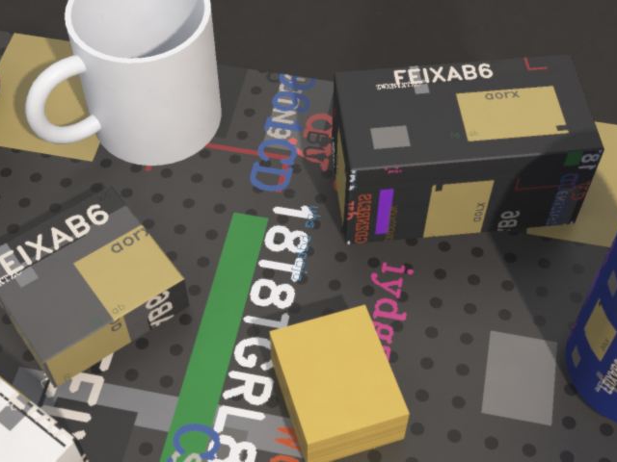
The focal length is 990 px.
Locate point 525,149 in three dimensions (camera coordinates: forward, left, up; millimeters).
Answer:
(496, -109, 41)

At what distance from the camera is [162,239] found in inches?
21.49

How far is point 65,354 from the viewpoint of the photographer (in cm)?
47.8

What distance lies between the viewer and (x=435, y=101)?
0.514 meters

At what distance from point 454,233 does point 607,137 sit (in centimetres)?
12.0

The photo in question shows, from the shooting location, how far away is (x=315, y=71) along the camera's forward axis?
1.773m

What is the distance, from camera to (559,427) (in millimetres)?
485

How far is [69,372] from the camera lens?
49.3 cm

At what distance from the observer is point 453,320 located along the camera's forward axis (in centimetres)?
51.9

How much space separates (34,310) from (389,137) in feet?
0.645

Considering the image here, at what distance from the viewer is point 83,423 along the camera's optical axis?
1.592 ft

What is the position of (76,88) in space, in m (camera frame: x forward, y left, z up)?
(0.608, 0.142, 0.088)

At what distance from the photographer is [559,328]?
516 millimetres

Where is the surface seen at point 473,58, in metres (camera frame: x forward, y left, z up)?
(1.793, -0.299, 0.313)

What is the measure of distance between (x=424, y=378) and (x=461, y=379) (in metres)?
0.018

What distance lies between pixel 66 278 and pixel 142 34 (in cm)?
16.9

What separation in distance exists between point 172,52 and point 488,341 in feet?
0.723
